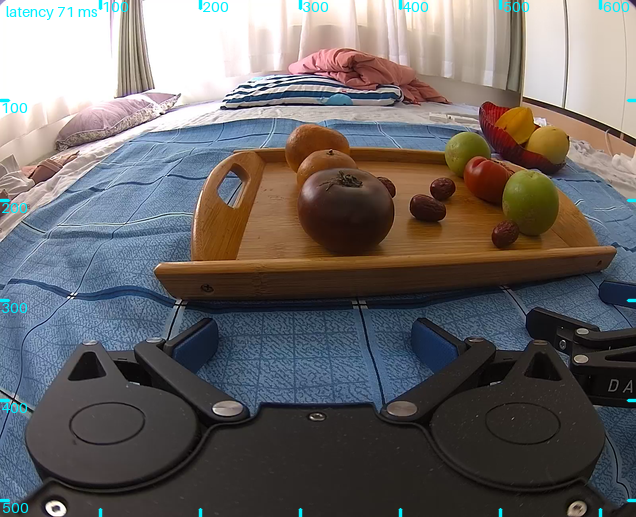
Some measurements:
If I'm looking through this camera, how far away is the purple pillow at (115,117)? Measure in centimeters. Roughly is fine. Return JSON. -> {"estimate_cm": 90}
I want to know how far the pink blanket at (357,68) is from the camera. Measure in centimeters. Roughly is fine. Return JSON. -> {"estimate_cm": 95}
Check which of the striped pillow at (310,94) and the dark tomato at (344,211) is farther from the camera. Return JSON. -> {"estimate": "striped pillow"}
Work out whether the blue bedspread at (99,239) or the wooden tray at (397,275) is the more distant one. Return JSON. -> {"estimate": "blue bedspread"}
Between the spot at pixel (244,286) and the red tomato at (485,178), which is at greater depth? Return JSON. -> {"estimate": "red tomato at (485,178)"}
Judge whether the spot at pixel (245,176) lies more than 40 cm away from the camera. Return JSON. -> {"estimate": false}
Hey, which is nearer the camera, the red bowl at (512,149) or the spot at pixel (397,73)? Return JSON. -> {"estimate": "red bowl at (512,149)"}
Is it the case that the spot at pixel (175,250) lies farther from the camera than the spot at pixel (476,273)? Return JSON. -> {"estimate": true}
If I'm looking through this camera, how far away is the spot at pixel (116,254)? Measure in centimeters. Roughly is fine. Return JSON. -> {"estimate_cm": 20}
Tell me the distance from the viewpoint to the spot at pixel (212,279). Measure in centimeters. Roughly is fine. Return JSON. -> {"estimate_cm": 16}
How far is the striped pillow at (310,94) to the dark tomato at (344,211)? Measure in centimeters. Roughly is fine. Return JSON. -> {"estimate_cm": 97}
